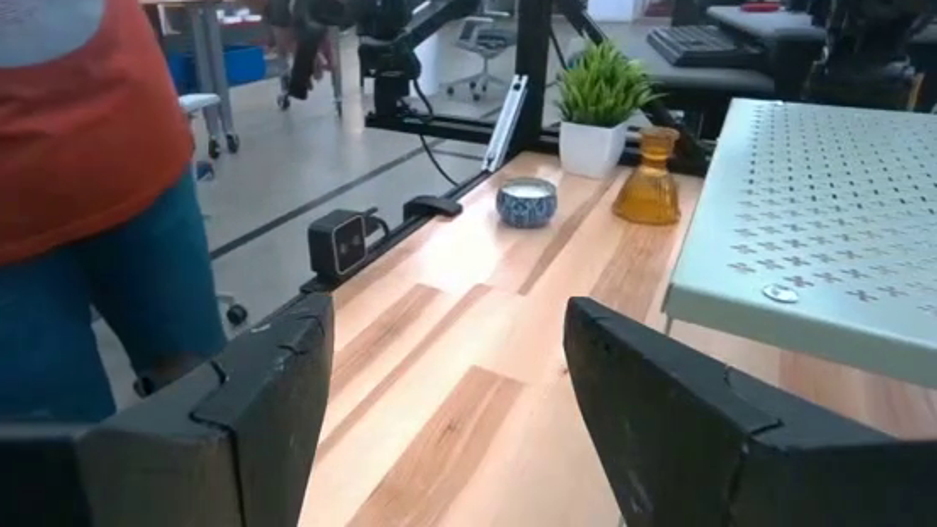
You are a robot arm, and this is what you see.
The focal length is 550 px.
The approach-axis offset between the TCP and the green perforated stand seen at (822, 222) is 10.6 cm.
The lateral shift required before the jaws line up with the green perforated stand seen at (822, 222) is 15.6 cm right.
